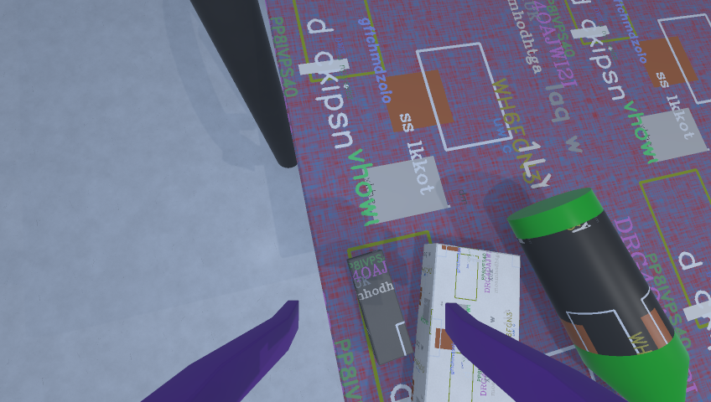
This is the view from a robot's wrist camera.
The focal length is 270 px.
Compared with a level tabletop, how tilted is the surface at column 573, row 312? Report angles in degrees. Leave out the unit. 78
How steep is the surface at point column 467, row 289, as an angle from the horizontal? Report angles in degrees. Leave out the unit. 0
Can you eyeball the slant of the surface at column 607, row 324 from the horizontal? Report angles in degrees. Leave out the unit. 47
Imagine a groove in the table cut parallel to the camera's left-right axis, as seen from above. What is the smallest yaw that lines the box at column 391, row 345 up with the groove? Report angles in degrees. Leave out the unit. 73
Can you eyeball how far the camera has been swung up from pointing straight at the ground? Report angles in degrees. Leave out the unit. 12
